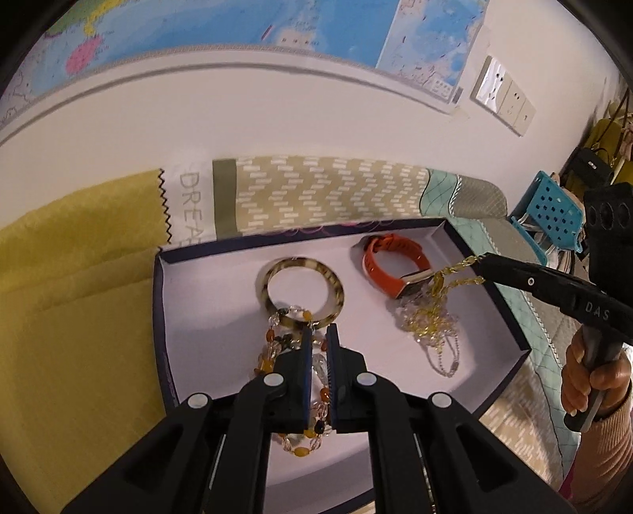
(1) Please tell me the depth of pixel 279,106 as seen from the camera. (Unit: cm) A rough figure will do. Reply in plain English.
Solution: From the lens, pixel 279,106 is about 19 cm away.
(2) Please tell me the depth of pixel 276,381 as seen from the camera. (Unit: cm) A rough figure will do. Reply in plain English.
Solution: From the lens, pixel 276,381 is about 8 cm away.
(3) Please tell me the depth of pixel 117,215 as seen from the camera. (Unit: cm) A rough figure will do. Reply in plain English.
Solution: From the lens, pixel 117,215 is about 17 cm away.
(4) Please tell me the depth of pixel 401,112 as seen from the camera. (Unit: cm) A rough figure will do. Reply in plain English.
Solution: From the lens, pixel 401,112 is about 24 cm away.
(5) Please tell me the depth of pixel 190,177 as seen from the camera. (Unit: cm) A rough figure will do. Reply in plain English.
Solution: From the lens, pixel 190,177 is about 19 cm away.
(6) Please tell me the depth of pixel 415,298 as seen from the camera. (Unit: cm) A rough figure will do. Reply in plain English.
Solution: From the lens, pixel 415,298 is about 20 cm away.
